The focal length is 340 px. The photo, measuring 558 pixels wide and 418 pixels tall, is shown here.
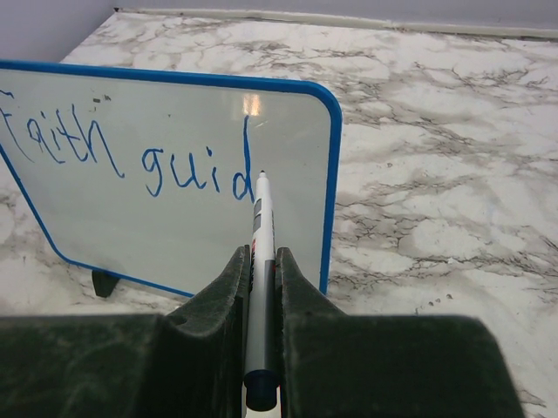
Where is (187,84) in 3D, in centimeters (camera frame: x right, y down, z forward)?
(-5.6, -7.7, 20.4)

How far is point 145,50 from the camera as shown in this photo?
631 mm

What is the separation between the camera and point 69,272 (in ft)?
1.276

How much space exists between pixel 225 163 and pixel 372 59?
1.315 feet

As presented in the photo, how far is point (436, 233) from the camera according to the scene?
352 millimetres

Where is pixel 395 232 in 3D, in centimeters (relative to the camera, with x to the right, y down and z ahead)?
(12.0, 2.2, 36.0)

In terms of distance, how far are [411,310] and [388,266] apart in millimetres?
46

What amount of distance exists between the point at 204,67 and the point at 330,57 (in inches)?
8.26

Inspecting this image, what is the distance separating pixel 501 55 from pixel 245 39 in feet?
1.340

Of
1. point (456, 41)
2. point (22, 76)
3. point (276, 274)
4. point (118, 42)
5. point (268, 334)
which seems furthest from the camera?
point (118, 42)

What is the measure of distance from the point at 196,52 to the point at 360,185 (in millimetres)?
406

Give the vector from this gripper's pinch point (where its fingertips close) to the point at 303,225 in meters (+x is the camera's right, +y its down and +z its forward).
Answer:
(0.021, -0.010, 0.086)

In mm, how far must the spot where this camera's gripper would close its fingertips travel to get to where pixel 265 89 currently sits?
97

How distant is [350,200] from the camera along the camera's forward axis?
389 millimetres

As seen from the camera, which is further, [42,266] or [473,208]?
[42,266]

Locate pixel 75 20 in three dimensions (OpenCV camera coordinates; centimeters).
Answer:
(-43.1, -39.9, 70.4)

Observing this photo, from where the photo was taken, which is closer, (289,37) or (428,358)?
(428,358)

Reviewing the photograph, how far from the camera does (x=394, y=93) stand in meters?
0.475

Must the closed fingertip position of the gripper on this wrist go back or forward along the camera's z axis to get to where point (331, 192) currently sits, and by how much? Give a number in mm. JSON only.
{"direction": "forward", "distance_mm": 64}

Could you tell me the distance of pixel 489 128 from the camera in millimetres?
418

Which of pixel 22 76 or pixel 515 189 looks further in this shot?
pixel 515 189

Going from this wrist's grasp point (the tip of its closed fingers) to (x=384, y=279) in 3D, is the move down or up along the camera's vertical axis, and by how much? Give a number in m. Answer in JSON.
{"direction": "down", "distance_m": 0.047}

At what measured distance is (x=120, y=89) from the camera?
0.728 ft

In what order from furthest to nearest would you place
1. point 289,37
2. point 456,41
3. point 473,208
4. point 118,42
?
point 118,42 > point 289,37 > point 456,41 > point 473,208

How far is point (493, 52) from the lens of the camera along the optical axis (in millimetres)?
495

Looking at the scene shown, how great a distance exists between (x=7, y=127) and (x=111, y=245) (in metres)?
0.129

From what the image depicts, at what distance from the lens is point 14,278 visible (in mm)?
395
